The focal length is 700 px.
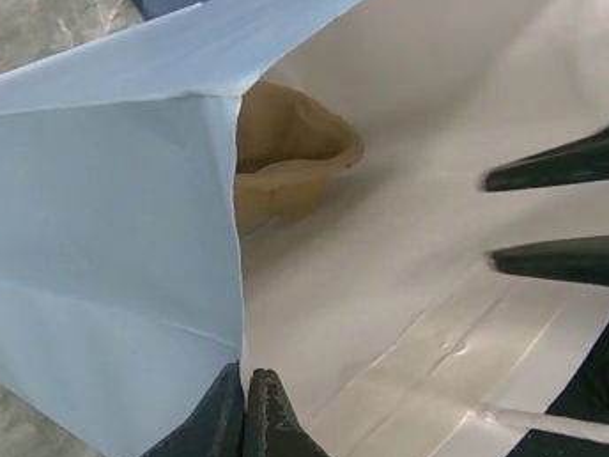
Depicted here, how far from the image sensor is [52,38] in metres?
0.415

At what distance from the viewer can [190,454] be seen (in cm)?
9.2

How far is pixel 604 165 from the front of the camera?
157 mm

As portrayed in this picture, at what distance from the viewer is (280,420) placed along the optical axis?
108mm

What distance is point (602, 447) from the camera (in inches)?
19.64

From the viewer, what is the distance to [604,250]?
0.540ft

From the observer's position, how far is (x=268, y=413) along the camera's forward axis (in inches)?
4.33

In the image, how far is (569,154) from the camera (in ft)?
0.531
